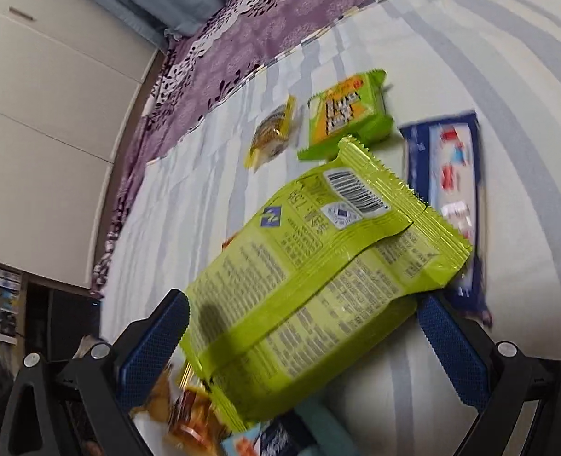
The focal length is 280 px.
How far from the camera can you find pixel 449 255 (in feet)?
0.34

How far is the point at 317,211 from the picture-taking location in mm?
126

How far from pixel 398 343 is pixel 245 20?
36.27 inches

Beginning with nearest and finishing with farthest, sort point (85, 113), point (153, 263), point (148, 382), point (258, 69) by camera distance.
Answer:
point (148, 382), point (153, 263), point (258, 69), point (85, 113)

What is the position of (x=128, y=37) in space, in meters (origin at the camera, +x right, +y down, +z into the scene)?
(-0.762, -0.892, 0.993)

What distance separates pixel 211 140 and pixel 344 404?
19.98 inches

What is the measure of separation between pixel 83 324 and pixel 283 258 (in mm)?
799

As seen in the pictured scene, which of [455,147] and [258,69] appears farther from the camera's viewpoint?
[258,69]

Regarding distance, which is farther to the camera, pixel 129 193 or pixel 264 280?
pixel 129 193

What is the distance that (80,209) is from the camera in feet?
2.45

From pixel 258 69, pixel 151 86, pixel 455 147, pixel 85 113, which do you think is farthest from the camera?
pixel 151 86

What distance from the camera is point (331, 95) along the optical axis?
8.10 inches

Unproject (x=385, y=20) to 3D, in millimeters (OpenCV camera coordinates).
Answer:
(150, -304, 313)

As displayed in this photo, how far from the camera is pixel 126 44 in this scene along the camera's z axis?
98.3 cm

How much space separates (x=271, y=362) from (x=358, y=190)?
0.292ft

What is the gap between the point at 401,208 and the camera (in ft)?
0.40

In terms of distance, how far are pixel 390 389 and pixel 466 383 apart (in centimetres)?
7.5

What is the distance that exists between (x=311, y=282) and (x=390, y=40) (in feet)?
0.84

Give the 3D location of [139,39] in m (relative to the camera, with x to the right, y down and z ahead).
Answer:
(-0.724, -0.908, 1.043)

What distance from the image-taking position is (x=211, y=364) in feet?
0.41

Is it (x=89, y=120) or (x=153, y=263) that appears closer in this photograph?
(x=153, y=263)

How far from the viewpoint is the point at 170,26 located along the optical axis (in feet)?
3.47

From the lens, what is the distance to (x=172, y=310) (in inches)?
4.00
